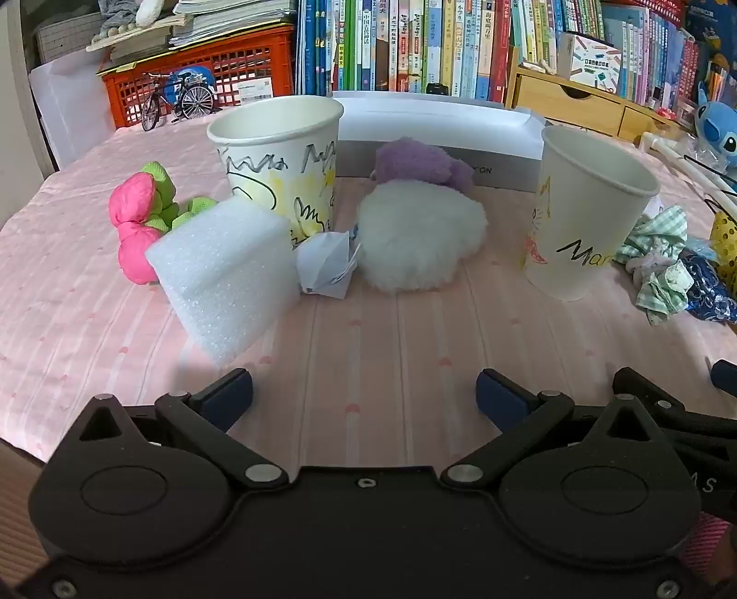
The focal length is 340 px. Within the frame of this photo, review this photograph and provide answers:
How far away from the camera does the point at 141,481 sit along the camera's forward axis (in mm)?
48

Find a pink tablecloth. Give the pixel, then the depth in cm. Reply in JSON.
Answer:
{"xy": [368, 332], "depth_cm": 17.2}

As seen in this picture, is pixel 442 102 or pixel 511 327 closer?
pixel 511 327

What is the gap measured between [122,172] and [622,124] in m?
0.84

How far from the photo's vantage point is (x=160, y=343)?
0.16 metres

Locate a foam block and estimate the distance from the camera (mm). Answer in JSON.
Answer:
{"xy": [226, 276], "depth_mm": 134}

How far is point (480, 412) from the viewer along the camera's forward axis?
141 millimetres

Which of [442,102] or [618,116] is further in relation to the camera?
[618,116]

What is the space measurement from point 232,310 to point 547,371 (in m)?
0.15

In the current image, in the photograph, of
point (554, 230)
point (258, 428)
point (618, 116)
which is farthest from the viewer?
point (618, 116)

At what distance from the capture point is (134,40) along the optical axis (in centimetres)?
36.1

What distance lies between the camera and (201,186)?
285 mm

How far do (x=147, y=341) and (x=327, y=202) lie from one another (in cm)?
13.0

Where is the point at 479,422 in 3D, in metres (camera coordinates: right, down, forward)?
(0.049, 0.058, 0.137)

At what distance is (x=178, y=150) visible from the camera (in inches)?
14.40

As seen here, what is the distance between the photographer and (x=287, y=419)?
139mm

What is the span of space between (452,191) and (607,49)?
22.73 inches

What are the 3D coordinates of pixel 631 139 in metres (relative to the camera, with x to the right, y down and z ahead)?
(0.537, -0.305, 0.490)

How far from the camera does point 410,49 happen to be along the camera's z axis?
1.562 ft
